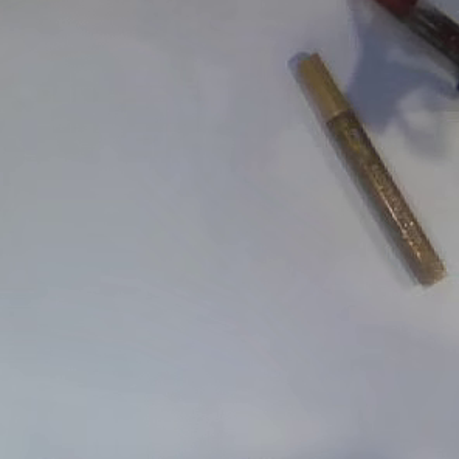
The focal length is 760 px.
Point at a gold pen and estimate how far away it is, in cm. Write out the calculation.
Position in the image: (345, 127)
Endpoints: (304, 58), (435, 281)
Size in the image = sqrt((435 - 304)**2 + (281 - 58)**2) = 259 px
Actual size ~ 12.8 cm
Depth = focal length * actual size / size in the image = 760 * 12.8 / 259 = 37.6 cm
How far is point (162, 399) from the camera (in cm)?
37.8
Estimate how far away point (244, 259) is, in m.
0.382
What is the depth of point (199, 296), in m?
0.380
